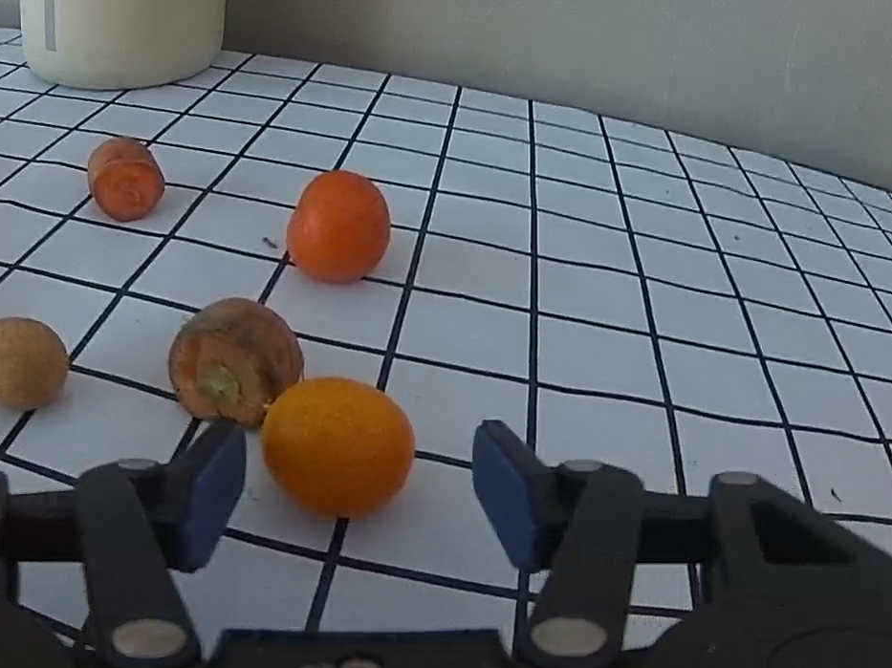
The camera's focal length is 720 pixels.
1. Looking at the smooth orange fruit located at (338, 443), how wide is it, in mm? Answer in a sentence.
A gripper closing on the smooth orange fruit located at (338, 443) needs an opening of about 36 millimetres.
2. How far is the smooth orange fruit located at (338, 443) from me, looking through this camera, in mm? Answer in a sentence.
The smooth orange fruit located at (338, 443) is at a depth of 157 millimetres.
